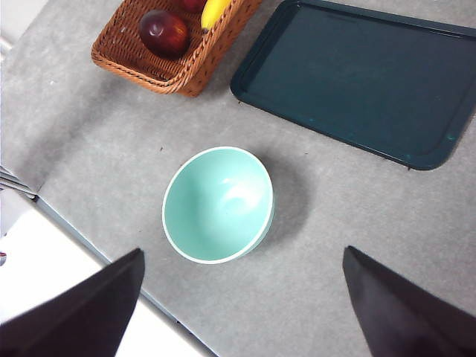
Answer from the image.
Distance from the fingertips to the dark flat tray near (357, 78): 0.319 m.
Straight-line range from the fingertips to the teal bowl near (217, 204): 0.267 m.
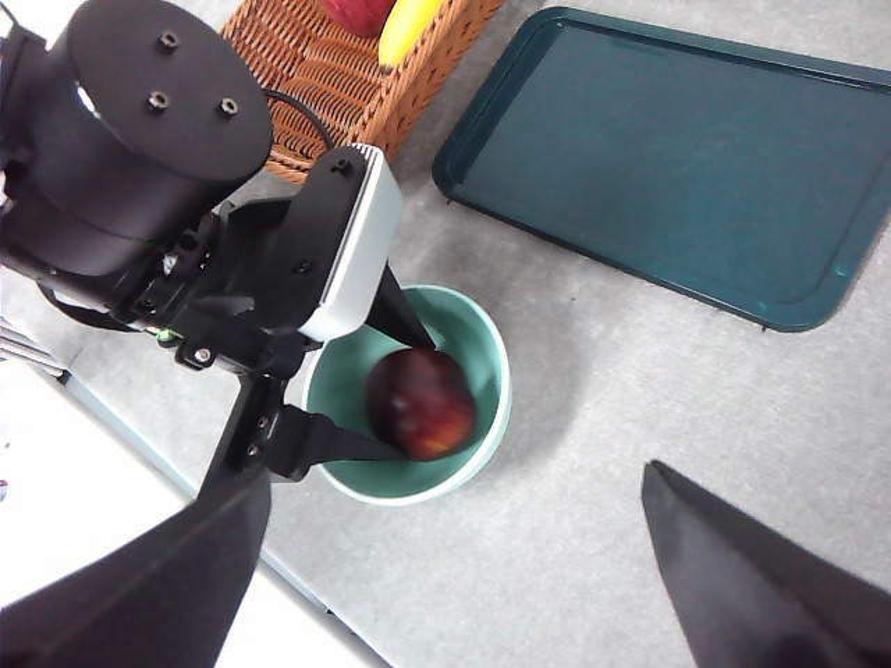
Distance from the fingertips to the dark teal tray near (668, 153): 0.322 m.
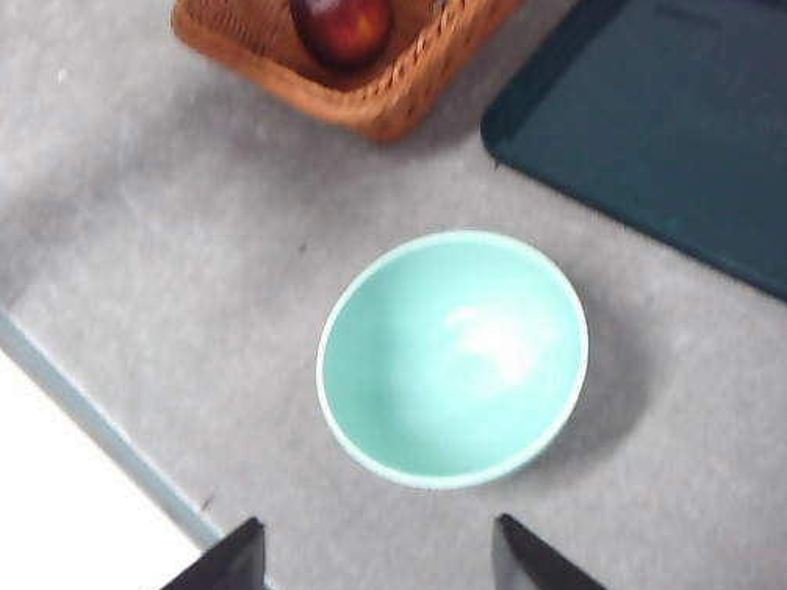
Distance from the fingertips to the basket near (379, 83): 0.304 m.
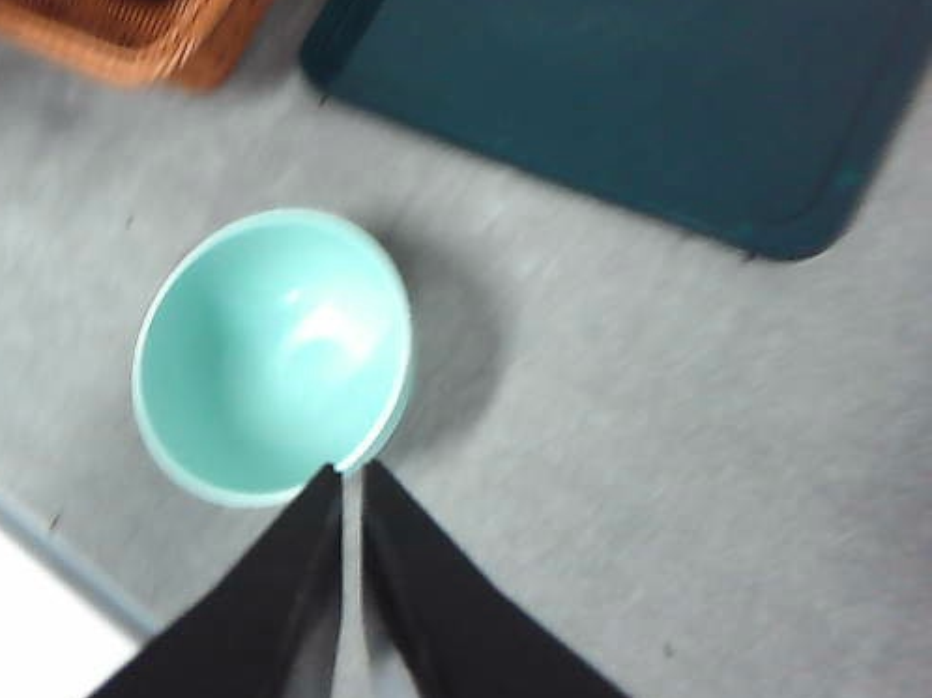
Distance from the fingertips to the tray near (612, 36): 0.321 m.
